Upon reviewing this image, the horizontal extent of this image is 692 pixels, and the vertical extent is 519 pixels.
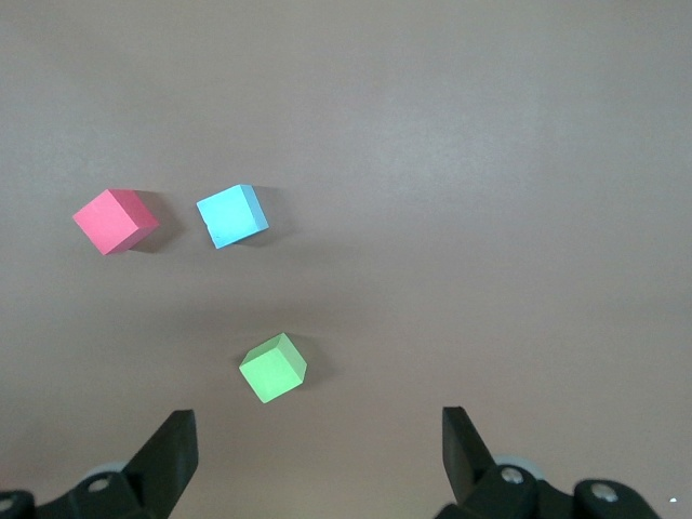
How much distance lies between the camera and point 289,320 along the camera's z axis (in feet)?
1.915

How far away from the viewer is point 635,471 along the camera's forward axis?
0.611 metres

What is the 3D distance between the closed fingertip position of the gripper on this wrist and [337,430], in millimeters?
483

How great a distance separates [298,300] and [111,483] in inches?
18.76

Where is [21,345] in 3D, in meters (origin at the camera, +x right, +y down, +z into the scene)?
(-0.472, 0.121, 0.596)

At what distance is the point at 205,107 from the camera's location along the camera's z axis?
540 millimetres

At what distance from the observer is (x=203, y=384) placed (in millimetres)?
601

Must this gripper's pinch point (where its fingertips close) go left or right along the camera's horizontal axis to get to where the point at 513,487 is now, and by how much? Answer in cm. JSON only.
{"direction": "right", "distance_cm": 5.0}

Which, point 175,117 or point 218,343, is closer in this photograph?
point 175,117

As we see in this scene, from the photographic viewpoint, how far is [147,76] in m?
0.536

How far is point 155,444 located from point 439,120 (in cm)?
50.8

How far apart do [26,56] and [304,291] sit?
469mm

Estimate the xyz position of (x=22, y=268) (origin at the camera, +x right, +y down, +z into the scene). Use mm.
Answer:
(-456, 10, 579)

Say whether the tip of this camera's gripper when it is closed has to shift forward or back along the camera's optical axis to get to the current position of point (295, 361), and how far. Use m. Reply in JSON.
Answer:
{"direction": "forward", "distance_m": 0.392}

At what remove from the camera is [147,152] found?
551mm

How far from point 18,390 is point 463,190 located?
69.7 centimetres

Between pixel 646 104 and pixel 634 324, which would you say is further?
pixel 634 324

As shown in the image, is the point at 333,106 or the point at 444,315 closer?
the point at 333,106

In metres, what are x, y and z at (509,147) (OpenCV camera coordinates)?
(0.209, -0.148, 0.541)

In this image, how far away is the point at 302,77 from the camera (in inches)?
20.96

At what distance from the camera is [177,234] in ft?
1.862

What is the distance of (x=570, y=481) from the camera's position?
61.6 cm

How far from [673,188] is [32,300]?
886mm

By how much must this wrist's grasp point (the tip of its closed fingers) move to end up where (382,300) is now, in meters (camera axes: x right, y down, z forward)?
(0.057, -0.006, 0.413)

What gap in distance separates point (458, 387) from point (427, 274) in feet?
0.564
